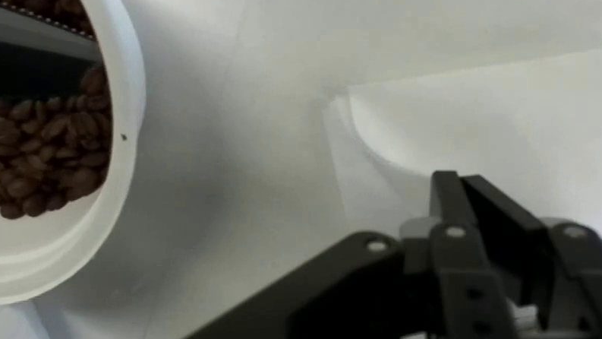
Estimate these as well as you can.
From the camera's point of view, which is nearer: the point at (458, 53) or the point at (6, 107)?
The point at (458, 53).

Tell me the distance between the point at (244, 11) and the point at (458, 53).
81 millimetres.

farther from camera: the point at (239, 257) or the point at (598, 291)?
The point at (239, 257).

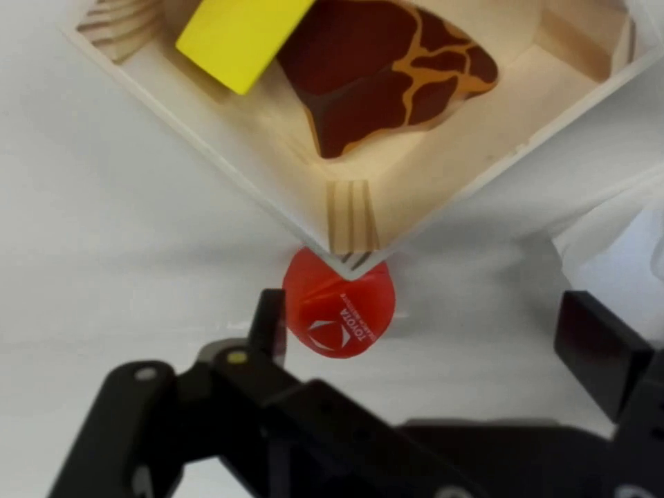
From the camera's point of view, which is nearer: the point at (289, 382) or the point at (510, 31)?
The point at (289, 382).

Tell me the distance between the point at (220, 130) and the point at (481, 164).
96 millimetres.

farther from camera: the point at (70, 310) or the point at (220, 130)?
The point at (70, 310).

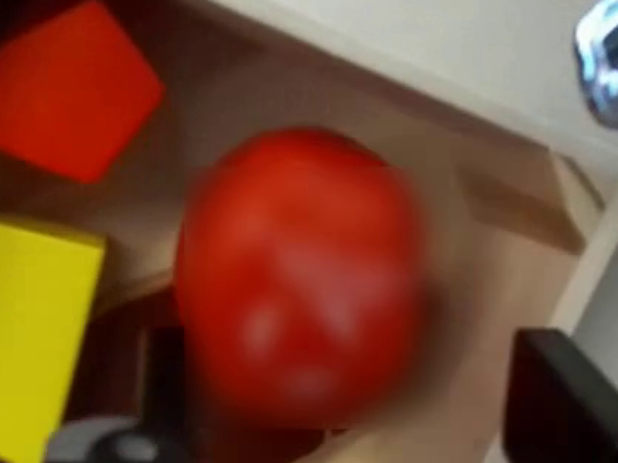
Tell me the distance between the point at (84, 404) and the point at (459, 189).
101 millimetres.

